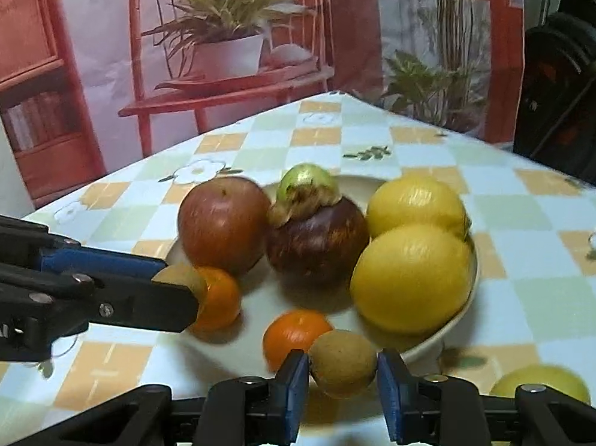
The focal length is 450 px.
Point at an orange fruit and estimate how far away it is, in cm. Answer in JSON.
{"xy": [294, 329], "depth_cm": 20.3}
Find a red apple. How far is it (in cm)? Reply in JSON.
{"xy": [223, 226], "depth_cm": 25.0}
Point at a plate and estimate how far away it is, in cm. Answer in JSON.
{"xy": [234, 348], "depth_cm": 23.4}
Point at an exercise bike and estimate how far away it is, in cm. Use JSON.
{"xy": [593, 121], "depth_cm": 92.5}
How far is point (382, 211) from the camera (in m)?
0.253
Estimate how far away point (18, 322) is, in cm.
9.5
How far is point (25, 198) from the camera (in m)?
0.812
